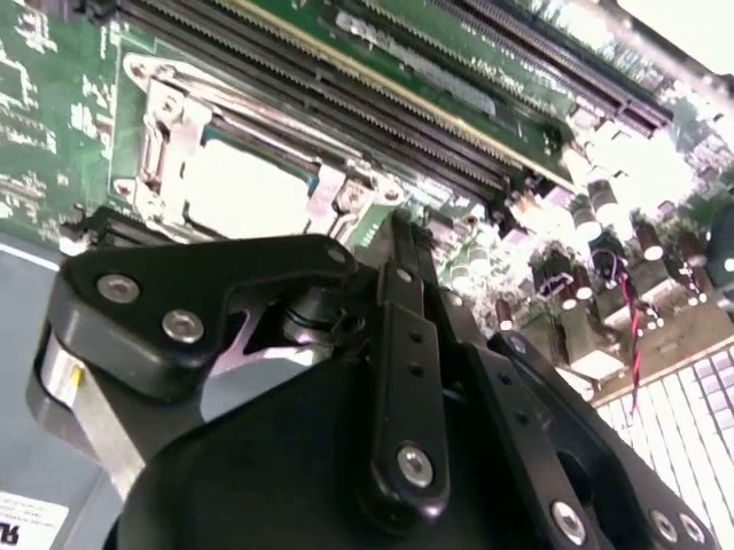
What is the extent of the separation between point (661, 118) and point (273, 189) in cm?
12.3

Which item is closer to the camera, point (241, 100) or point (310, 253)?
point (310, 253)

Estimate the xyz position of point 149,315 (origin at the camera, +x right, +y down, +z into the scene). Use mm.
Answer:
(-34, 7, 71)

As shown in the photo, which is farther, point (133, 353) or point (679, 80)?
point (679, 80)

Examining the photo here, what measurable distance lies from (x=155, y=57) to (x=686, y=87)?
0.159 m

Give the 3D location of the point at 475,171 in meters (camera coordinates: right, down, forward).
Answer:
(0.037, -0.034, 0.154)

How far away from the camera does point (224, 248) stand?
0.308 feet

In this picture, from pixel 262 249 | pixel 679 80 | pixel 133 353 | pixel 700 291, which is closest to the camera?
pixel 133 353

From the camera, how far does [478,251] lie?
0.180m

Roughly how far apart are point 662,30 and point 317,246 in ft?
0.255

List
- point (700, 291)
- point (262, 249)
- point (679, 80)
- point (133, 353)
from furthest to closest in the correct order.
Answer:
1. point (700, 291)
2. point (679, 80)
3. point (262, 249)
4. point (133, 353)

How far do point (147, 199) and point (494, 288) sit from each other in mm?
148

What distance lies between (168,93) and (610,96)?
0.134 metres

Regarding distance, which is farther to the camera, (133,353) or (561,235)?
(561,235)

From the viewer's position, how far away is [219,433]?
0.201 feet

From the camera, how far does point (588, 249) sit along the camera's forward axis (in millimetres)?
175

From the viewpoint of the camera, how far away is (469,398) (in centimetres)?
9.0

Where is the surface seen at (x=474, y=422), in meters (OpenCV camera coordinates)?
(0.020, 0.028, 0.085)

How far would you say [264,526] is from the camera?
5.3 cm

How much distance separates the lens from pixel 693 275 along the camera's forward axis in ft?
0.537

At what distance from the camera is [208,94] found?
5.75 inches

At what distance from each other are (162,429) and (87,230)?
0.502 feet

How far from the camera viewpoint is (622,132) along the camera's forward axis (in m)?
0.140
